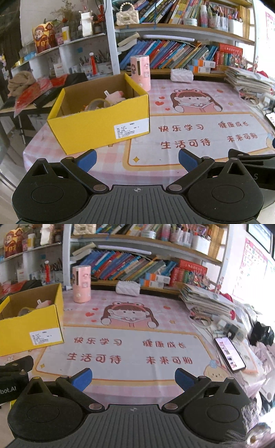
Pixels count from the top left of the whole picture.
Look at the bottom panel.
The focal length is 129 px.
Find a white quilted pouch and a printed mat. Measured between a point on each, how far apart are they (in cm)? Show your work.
White quilted pouch: at (128, 288), depth: about 60.4 cm
Printed mat: at (130, 351), depth: about 32.9 cm
Offset across the image: about 28.3 cm
Depth offset = 60.4 - 32.9 = 27.5 cm
Total distance = sqrt(offset across the image^2 + depth offset^2) = sqrt(28.3^2 + 27.5^2) = 39.5 cm
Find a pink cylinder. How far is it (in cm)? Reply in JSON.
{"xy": [81, 284], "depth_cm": 46.5}
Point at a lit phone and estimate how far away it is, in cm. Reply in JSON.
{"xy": [229, 353], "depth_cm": 34.6}
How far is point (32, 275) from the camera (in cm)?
65.3
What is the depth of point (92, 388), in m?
0.235
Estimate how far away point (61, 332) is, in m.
0.295
